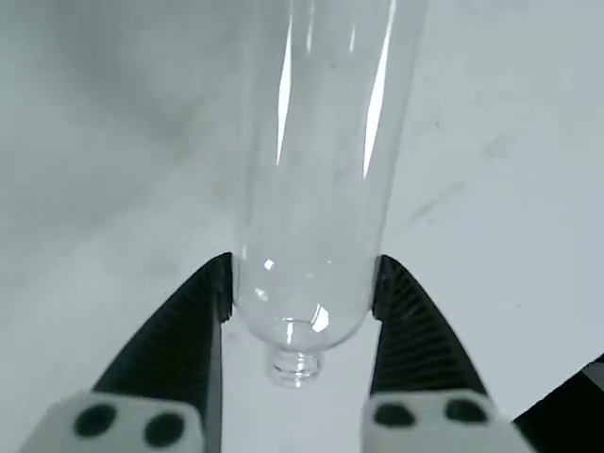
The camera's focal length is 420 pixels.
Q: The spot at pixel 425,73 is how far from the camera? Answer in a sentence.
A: That's 17.6 cm.
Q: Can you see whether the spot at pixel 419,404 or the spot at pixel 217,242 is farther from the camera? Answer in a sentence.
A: It's the spot at pixel 217,242.
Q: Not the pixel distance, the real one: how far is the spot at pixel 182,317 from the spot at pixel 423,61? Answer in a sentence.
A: That's roughly 13.5 cm.
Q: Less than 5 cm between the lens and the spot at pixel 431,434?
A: no
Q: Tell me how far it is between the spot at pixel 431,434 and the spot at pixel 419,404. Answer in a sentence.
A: That's roughly 0.7 cm.
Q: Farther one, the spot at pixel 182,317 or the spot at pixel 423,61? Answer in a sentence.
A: The spot at pixel 423,61 is further away.
